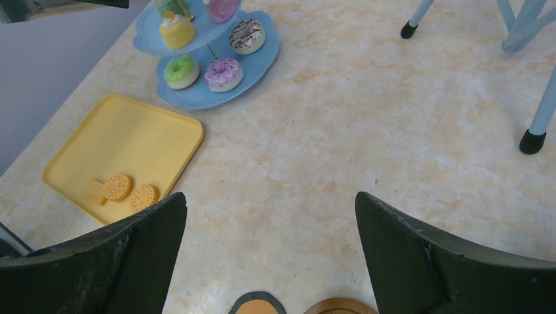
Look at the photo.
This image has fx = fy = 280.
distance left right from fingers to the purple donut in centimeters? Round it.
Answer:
9 cm to the left
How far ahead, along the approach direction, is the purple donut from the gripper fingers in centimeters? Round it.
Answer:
36 cm
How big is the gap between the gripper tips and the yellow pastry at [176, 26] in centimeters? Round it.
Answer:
40 cm
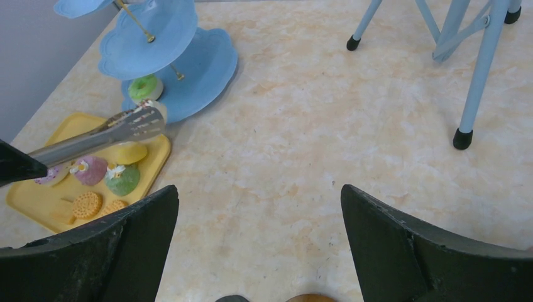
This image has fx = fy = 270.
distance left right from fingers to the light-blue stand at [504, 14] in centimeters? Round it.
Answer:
23 cm to the right
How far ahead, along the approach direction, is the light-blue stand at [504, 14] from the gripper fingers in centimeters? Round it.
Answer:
18 cm
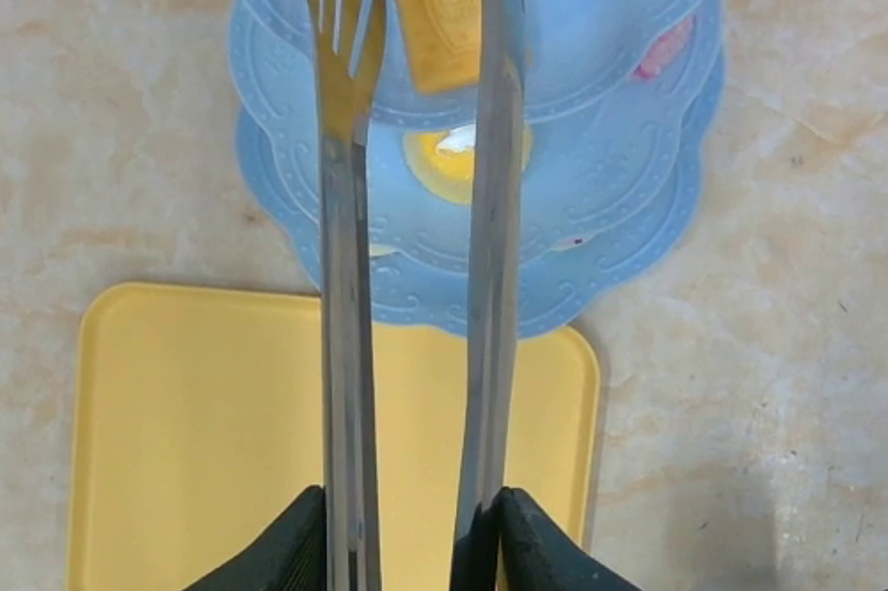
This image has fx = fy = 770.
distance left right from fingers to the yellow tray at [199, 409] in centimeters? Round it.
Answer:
13 cm to the left
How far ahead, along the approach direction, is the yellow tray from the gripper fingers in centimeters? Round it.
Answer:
22 cm
